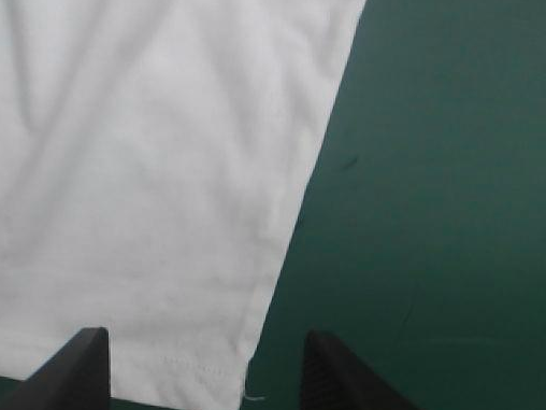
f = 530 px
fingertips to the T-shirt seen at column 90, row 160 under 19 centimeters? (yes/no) yes
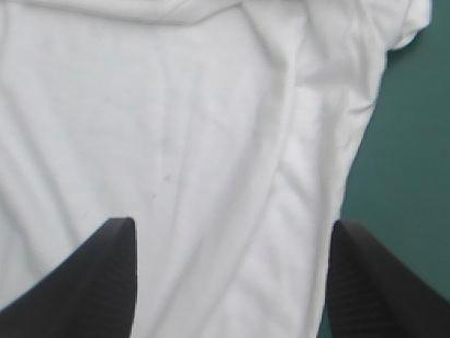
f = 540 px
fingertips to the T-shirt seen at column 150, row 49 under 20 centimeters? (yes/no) no
